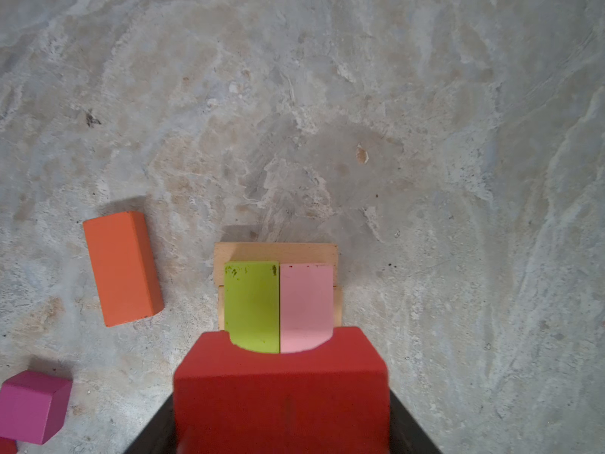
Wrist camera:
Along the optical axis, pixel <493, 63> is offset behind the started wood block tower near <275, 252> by 3.9 cm.
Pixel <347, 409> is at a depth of 6.7 cm.
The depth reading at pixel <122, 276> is 14.1 cm.
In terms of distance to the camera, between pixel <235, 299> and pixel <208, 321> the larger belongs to pixel <208, 321>.
